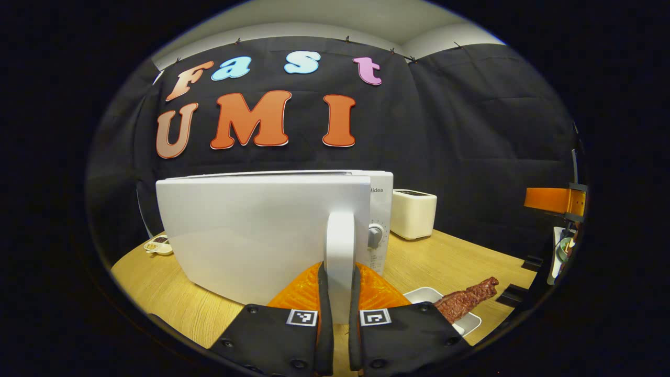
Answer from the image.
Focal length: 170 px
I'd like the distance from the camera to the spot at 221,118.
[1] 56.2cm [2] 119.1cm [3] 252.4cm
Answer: [1]
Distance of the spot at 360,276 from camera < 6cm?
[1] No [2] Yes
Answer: [1]
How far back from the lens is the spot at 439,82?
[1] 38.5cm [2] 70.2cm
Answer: [2]
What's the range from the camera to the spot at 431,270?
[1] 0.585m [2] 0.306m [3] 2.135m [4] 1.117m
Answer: [2]
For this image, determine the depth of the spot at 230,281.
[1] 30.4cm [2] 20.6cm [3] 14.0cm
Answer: [3]
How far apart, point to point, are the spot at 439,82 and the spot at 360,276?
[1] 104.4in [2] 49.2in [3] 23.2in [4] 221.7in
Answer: [2]
